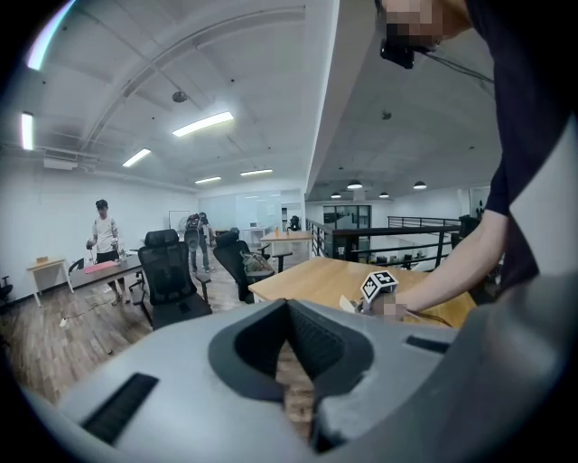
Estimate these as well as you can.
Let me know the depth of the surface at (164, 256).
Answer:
108.0 centimeters
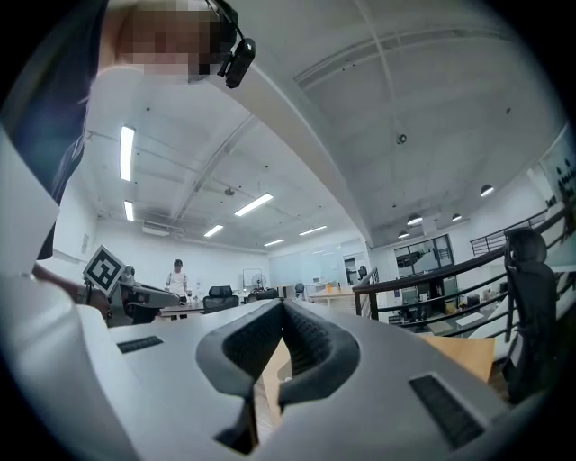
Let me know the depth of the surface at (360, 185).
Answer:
375.5 centimeters
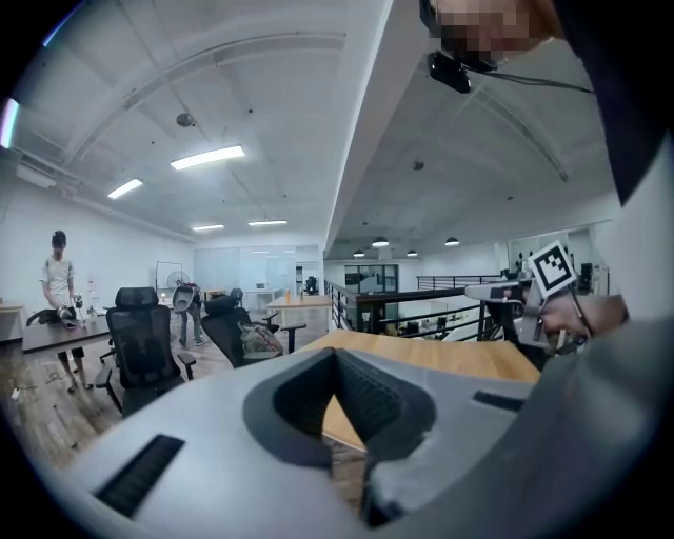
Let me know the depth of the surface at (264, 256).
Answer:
522.6 centimeters
